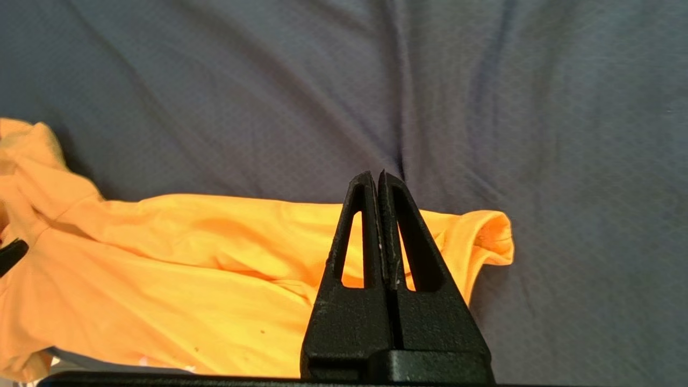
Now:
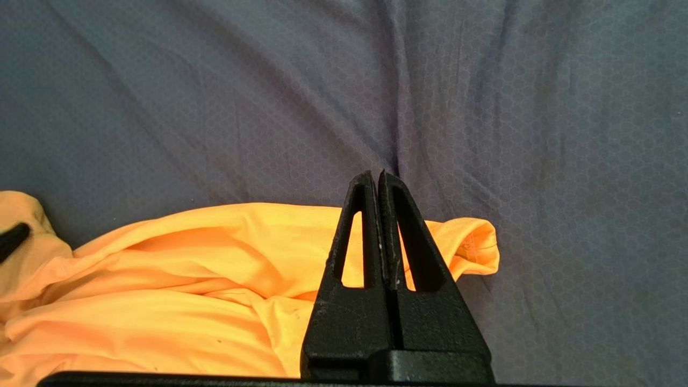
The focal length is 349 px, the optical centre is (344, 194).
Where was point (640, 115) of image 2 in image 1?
[632, 113]
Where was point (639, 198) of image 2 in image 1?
[631, 192]
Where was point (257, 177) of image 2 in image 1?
[270, 173]
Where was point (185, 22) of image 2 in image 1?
[204, 30]
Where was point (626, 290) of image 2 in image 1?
[619, 279]
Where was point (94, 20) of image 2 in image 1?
[120, 29]
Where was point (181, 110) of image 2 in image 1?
[199, 112]
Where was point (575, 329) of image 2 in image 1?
[571, 316]
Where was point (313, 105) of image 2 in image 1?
[323, 106]
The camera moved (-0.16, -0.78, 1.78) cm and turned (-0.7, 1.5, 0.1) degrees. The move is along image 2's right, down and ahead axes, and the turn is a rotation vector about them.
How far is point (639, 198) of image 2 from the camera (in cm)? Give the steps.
Match in image 1: (631, 192)
Lens distortion: small
Corrected for the turn = (631, 192) rotated by (0.7, -1.5, -0.1) degrees = (616, 187)
Parallax in x = 616 - 639 = -23 px
Pixels from centre = 616 - 344 = 272 px
Depth = (focal length × move right - pixels from centre × move ahead) / parallax = (349 × (-0.16) - 272 × 1.78) / (-23) = (-55.84 - 484.16) / (-23) = -540 / (-23) = 23.5 cm
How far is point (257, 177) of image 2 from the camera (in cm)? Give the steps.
Match in image 1: (270, 173)
Lens distortion: small
Corrected for the turn = (270, 173) rotated by (0.7, -1.5, -0.1) degrees = (260, 169)
Parallax in y = 169 - 177 = -8 px, too small to triangulate
Depth by eye ≈ 30.4 cm
